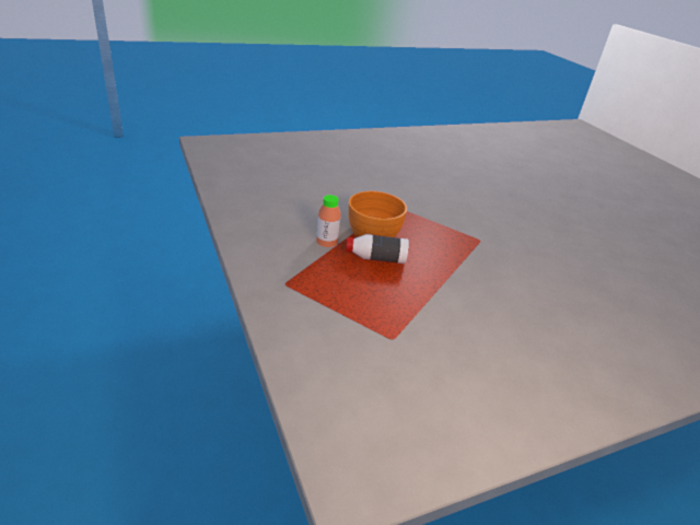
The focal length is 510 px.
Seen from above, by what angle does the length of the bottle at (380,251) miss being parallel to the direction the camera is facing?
about 89°
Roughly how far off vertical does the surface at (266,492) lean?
about 90°
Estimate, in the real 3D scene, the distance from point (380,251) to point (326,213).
about 5.1 in
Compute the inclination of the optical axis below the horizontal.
about 35°
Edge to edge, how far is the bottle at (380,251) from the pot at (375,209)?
about 0.6 in
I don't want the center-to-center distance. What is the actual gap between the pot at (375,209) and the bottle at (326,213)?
about 1.1 in
